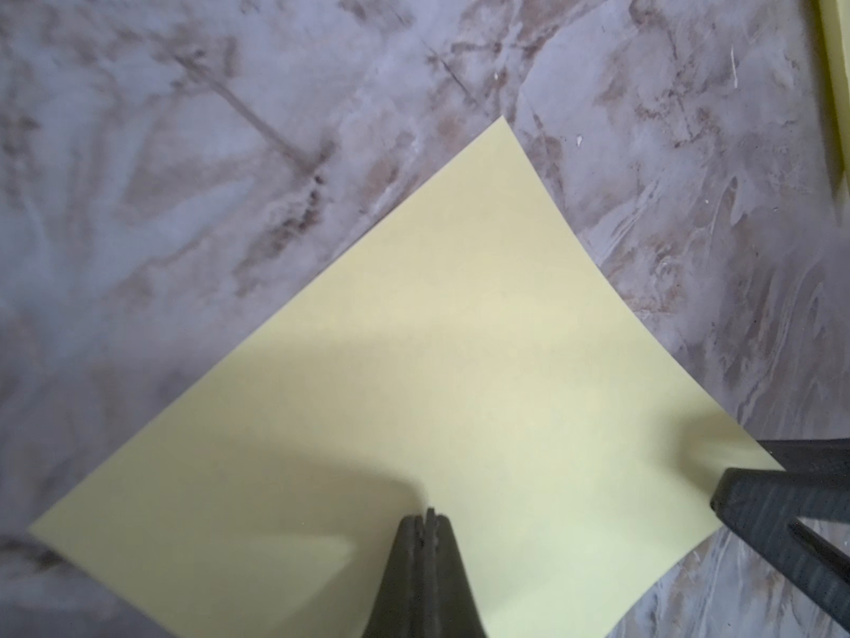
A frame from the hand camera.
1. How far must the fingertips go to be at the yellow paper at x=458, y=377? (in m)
0.039 meters
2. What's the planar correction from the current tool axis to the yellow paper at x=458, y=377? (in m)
0.009 meters to the right / 0.030 meters up
